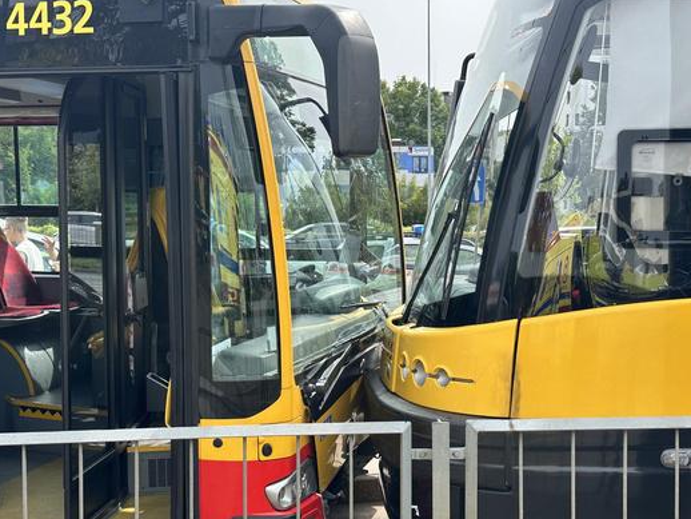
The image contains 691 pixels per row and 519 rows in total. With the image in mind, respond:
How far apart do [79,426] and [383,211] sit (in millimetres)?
2230

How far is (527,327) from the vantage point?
3.30m

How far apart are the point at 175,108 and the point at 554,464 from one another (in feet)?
6.75

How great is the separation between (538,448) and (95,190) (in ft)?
7.60

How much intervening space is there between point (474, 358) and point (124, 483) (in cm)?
201

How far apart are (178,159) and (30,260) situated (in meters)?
3.37

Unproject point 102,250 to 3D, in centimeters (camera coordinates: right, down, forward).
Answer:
(-115, -4, 404)

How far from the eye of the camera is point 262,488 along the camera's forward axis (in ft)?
11.4

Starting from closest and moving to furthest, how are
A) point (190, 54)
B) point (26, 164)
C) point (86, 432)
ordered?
point (86, 432), point (190, 54), point (26, 164)

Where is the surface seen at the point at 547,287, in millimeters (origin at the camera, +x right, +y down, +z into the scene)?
(788, 109, 3302)

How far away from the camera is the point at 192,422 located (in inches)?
136

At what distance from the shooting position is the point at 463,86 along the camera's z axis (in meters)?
4.35

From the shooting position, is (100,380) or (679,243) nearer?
(679,243)

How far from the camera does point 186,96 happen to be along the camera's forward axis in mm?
3392

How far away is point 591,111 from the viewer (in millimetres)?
3300

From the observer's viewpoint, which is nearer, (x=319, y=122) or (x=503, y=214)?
(x=503, y=214)

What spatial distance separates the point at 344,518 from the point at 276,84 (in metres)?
2.52

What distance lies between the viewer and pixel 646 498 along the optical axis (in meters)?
3.24

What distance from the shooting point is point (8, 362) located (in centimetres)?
555

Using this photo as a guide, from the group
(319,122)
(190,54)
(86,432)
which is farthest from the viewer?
(319,122)

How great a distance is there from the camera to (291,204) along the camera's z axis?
384 cm

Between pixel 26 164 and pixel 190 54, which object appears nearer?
pixel 190 54

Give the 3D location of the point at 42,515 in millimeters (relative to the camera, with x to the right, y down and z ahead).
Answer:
(-1539, 1299, 4292)
